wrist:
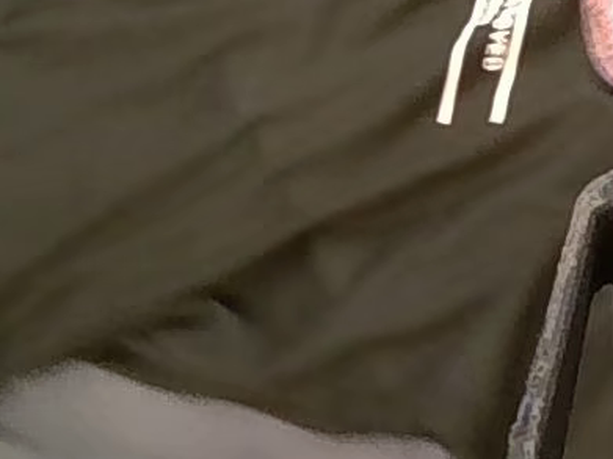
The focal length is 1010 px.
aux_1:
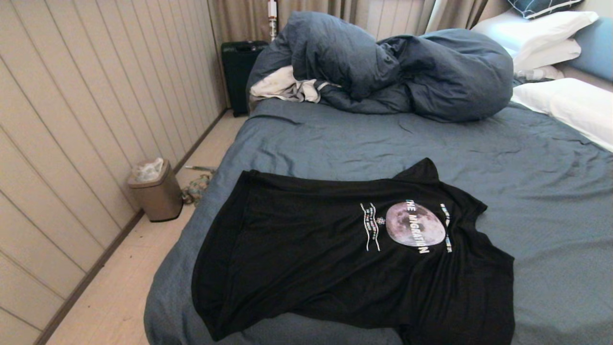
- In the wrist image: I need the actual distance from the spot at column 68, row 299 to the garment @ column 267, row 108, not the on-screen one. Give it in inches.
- 5.2in
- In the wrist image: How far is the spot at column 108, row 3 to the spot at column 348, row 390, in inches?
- 11.0in
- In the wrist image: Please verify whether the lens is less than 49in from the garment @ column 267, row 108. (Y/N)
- Y
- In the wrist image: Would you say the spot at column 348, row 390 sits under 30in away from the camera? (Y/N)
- Y
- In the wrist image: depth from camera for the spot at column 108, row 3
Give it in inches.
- 23.9in
